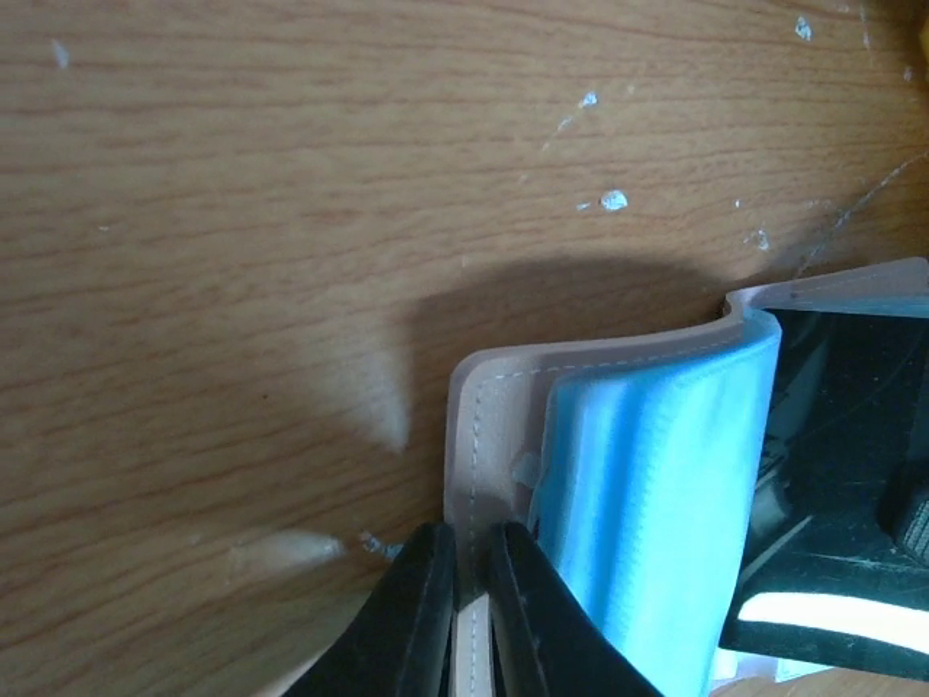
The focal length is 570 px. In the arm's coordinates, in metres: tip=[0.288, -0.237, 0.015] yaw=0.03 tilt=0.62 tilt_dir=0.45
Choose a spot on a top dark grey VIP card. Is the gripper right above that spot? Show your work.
Top dark grey VIP card: at (846, 436)
Going straight down, the gripper lands at: (462, 554)
Error right in the image ≈ 0.087 m
Error up in the image ≈ 0.009 m
Image right, in the arm's axes = (cos(yaw), sin(yaw)) = (cos(0.03), sin(0.03)) = (1.000, 0.030)
Image up, in the arm's axes = (-sin(yaw), cos(yaw)) = (-0.030, 1.000)
Move = error right * image right + error up * image up = 0.087 * (1.000, 0.030) + 0.009 * (-0.030, 1.000) = (0.087, 0.012) m
New position = tip + move = (0.288, -0.237) + (0.087, 0.012) = (0.375, -0.225) m
Distance to move = sqrt(0.087^2 + 0.012^2) = 0.088 m
Lined up (within 0.02 m)? 0.088 >= 0.02, so no
